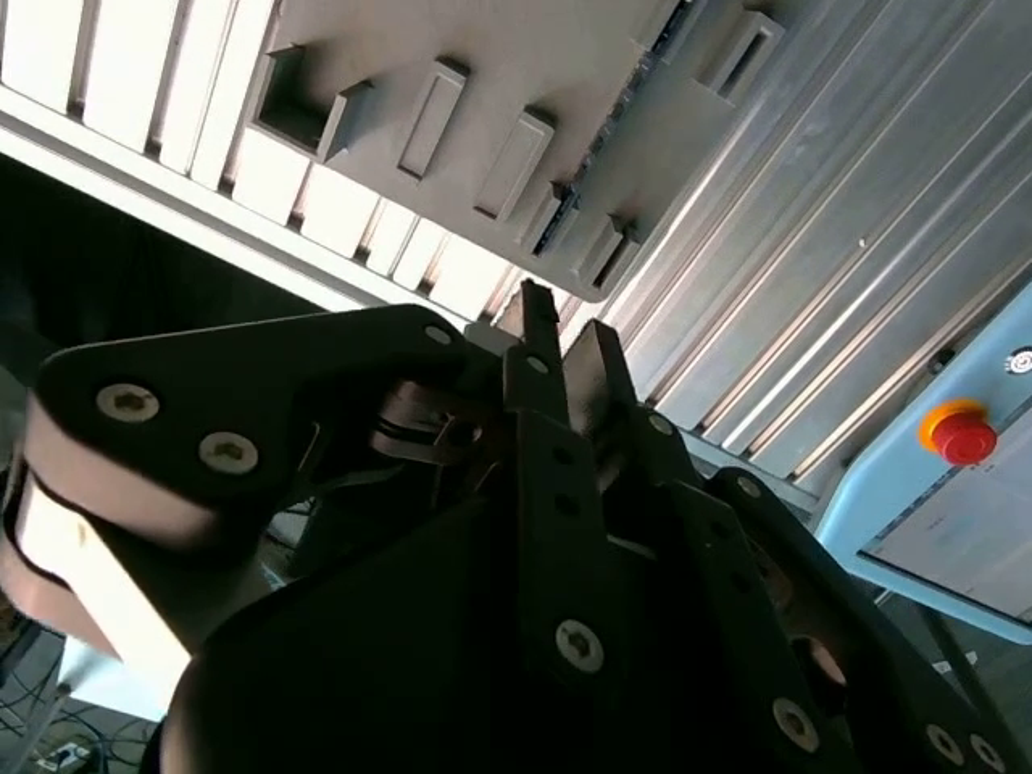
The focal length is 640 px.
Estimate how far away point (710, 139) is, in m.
0.316
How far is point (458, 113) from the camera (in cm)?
31.3
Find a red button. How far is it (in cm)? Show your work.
Pixel: (961, 436)
Edge pixels: (947, 417), (981, 460)
Size in pixels = sqrt((981 - 947)^2 + (460 - 417)^2) = 55 px
Real size ≈ 2.9 cm
Depth = focal length * real size / size in pixels = 640 * 2.9 / 55 = 33.7 cm
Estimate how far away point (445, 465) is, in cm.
11.4
